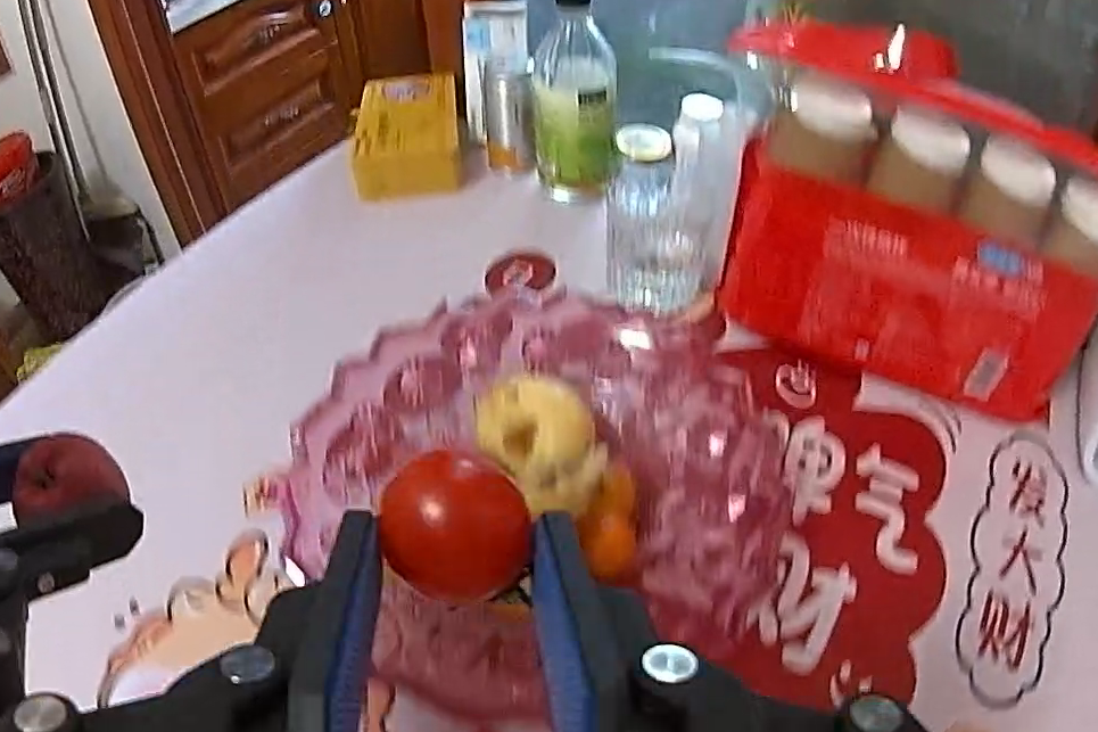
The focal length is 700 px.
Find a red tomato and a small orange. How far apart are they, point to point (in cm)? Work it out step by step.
Red tomato: at (454, 524), depth ≈ 11.0 cm
Small orange: at (607, 540), depth ≈ 35.8 cm
Difference across the image ≈ 11.1 cm
Depth difference = 35.8 − 11.0 = 24.8 cm
Total distance = √(difference across the image² + depth difference²) = √(11.1² + 24.8²) = 27.2 cm
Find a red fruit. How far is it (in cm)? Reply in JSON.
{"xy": [63, 473], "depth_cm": 16.5}
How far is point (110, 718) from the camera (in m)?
0.07
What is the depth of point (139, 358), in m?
0.55
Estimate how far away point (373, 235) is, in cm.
63.3
